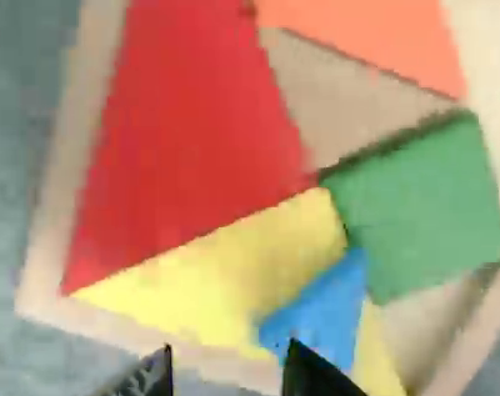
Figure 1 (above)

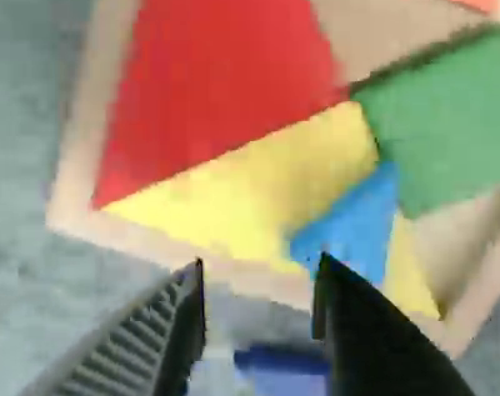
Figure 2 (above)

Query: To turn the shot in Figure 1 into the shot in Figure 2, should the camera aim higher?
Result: no
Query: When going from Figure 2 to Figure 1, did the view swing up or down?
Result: up
